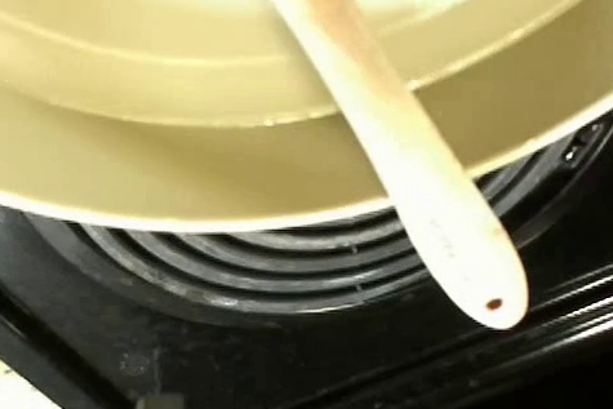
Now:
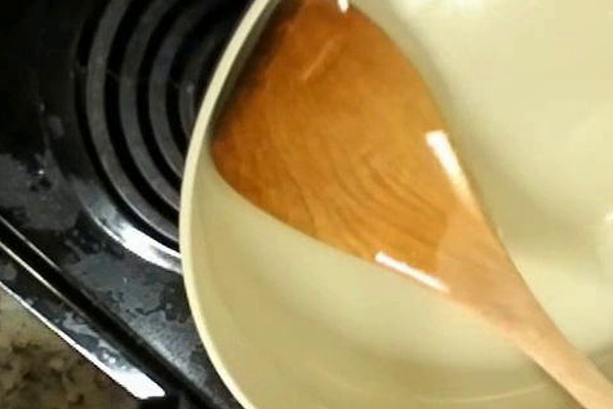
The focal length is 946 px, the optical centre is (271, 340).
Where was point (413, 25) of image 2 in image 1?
out of view
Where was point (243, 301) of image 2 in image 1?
out of view
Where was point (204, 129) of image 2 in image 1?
out of view
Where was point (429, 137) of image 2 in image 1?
out of view
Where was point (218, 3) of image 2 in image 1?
out of view
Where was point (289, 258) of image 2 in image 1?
out of view
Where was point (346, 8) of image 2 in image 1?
out of view
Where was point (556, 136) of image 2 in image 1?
out of view
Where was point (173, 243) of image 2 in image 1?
out of view
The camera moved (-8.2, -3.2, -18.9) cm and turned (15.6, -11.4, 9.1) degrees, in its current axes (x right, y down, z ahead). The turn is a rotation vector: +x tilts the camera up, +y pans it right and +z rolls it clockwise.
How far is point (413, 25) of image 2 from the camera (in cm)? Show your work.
Same point in image 1: out of view, so can't triangulate
Depth ≈ 36.2 cm
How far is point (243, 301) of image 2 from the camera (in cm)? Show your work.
Same point in image 1: out of view, so can't triangulate
Depth ≈ 40.4 cm
